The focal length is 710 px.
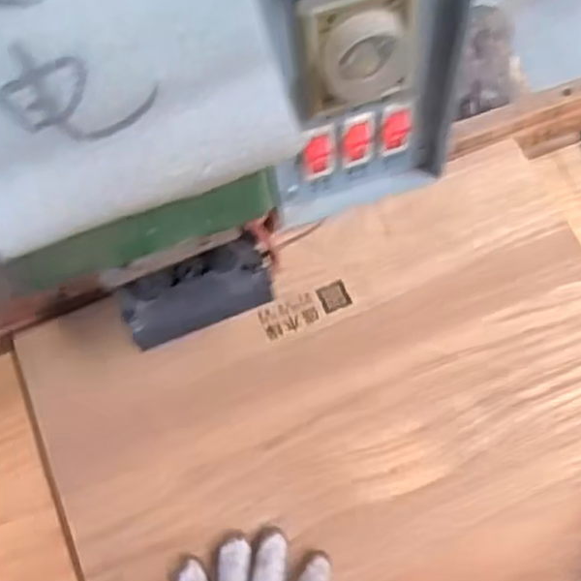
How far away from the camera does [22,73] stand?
234 mm

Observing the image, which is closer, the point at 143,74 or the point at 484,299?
the point at 143,74

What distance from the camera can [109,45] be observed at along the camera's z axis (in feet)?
0.774

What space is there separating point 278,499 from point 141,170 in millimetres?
284

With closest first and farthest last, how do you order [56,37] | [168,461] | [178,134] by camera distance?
[56,37], [178,134], [168,461]

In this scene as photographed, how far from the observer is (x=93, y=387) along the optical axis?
540 millimetres

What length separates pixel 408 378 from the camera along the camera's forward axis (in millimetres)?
518

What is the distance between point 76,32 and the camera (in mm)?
231

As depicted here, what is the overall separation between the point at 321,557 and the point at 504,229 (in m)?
0.286

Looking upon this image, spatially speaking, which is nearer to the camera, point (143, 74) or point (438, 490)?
point (143, 74)

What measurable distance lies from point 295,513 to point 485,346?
185mm

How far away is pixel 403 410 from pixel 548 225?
0.187 m

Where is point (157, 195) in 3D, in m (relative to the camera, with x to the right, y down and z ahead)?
(-0.051, -0.036, 0.291)

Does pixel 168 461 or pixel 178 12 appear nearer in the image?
pixel 178 12

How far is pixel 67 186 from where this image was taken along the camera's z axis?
27.3cm

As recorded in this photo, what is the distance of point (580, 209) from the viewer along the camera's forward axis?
57.7cm

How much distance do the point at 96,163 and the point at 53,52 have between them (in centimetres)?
4.5

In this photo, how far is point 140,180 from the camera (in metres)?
0.281

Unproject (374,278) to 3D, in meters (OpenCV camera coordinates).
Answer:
(0.065, -0.008, 0.558)

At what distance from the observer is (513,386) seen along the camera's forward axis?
502 millimetres

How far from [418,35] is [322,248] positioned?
0.285 metres

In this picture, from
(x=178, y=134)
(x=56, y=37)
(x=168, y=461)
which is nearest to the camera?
(x=56, y=37)

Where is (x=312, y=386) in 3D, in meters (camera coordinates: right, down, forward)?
(0.016, 0.072, 0.525)
